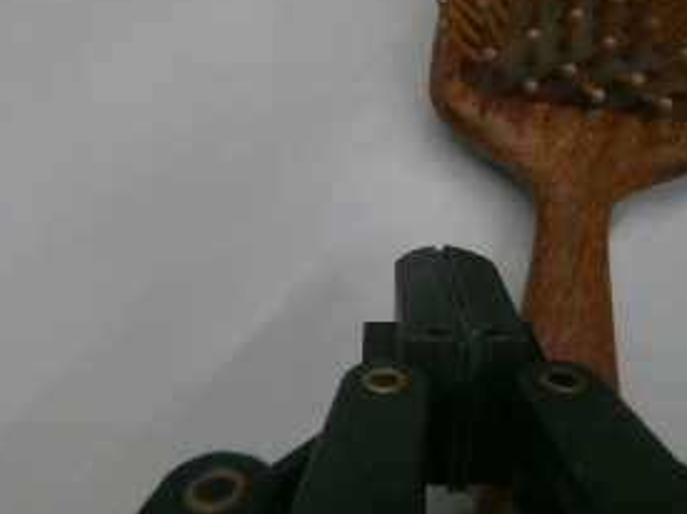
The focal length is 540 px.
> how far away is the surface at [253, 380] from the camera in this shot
0.126 m
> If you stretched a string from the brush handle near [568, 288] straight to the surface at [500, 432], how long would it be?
0.047 m
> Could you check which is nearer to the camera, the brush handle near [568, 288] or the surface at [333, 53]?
the brush handle near [568, 288]
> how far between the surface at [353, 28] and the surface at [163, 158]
0.072 m
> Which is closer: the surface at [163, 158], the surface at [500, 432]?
the surface at [500, 432]
